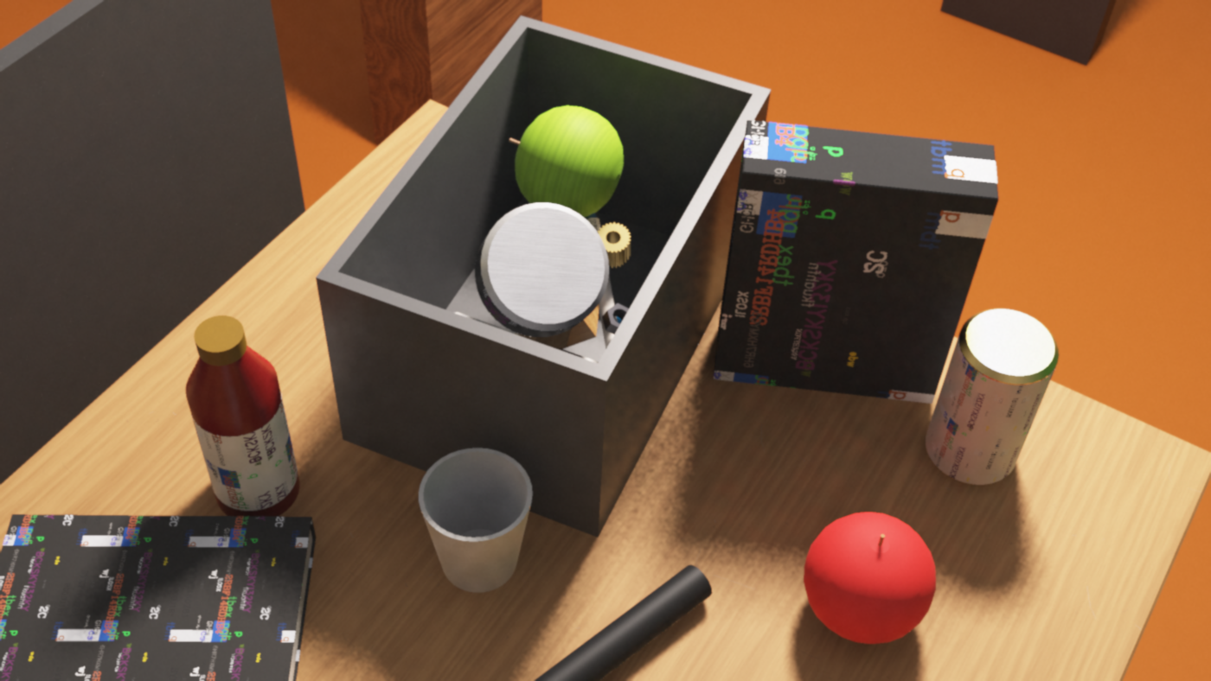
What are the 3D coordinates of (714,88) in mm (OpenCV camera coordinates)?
(80, -184, 1070)

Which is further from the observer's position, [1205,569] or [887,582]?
[1205,569]

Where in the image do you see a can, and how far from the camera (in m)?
[541, 270], 0.951 m

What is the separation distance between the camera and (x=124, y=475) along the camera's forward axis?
1029mm

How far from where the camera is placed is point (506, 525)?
0.991 m

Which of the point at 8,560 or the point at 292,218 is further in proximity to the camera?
the point at 292,218

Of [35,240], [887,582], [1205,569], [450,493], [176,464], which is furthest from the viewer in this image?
[1205,569]

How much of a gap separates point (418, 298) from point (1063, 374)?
4.802 feet

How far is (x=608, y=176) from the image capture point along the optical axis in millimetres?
1027

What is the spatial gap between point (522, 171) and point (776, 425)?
26.2 centimetres

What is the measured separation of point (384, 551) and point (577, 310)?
0.213m

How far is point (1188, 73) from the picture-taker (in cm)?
276.7

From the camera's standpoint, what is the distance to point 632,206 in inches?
46.89

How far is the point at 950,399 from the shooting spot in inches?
39.58

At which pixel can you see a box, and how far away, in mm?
(851,258), 991 mm

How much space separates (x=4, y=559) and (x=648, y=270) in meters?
0.516

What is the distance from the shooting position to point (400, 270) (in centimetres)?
102.6

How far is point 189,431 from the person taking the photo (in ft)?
3.463

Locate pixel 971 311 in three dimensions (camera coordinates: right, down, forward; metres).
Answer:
(0.585, -0.046, 2.348)
